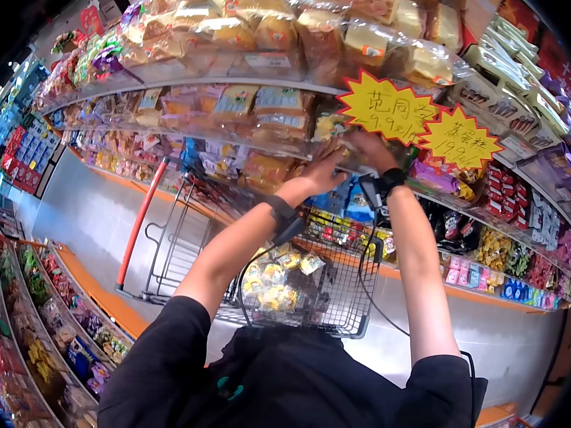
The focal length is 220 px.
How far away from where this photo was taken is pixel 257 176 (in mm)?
776

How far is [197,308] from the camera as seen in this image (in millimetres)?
241

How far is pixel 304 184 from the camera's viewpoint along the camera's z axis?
1.356 ft

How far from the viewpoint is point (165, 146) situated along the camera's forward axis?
3.152ft

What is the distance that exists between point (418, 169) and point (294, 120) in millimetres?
318

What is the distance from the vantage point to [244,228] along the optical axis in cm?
35.3

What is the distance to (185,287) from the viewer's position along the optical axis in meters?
0.266

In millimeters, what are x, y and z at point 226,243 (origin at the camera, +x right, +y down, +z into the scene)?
(-92, 46, 330)

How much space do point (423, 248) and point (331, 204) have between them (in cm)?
43.2

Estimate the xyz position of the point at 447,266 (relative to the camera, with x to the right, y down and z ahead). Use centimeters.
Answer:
(80.7, 25.3, 84.8)

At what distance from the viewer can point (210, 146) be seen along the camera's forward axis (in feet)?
2.869

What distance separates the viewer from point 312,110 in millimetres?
483

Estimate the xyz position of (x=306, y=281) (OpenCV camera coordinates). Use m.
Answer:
(0.154, 0.488, 1.551)

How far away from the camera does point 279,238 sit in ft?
1.349

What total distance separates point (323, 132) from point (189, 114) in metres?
0.403

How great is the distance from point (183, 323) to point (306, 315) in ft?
4.308

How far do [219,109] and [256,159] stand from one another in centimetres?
28.4
